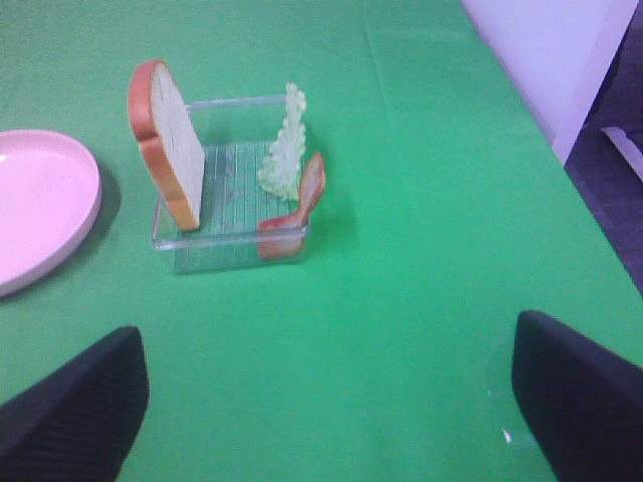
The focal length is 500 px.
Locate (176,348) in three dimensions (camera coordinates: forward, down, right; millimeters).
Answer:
(402, 100, -116)

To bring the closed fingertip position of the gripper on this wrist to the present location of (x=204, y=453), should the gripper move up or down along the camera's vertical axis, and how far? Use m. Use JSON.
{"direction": "down", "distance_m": 0.128}

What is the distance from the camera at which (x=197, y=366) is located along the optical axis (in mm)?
392

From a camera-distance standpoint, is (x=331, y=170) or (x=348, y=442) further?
(x=331, y=170)

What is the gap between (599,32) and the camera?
1.592 ft

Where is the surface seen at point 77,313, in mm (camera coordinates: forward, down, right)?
(426, 76, -205)

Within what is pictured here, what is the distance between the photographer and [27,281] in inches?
17.09

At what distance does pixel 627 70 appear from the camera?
2.010 metres

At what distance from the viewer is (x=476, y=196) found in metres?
0.504

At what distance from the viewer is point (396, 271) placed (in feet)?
1.465

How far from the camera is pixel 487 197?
0.503m

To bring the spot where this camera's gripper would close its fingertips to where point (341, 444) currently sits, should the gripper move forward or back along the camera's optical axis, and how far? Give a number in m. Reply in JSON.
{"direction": "forward", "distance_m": 0.232}

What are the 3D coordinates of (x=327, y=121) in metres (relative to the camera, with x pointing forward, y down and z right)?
(0.590, -0.120, 0.006)

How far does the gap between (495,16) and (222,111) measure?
1.345 feet

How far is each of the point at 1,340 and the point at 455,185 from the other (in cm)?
43.1

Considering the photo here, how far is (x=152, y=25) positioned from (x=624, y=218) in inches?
56.52

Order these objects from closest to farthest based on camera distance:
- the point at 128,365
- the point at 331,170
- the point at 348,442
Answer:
1. the point at 128,365
2. the point at 348,442
3. the point at 331,170

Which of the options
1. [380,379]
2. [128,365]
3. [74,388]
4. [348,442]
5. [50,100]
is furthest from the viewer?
[50,100]

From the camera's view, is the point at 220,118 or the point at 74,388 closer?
the point at 74,388

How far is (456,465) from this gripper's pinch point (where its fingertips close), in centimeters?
27.3

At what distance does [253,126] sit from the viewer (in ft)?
1.836

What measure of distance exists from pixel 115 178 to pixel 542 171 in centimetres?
44.7

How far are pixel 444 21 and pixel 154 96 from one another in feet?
1.615

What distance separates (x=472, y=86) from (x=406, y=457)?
452 millimetres

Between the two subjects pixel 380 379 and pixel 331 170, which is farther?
pixel 331 170

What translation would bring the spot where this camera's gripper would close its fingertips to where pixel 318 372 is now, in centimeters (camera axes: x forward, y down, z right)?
(26.6, 8.3, -0.2)

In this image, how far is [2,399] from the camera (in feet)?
1.242
